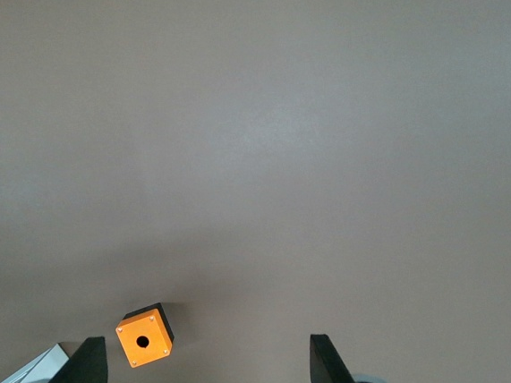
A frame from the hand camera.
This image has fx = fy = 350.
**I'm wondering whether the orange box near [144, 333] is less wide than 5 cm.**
No

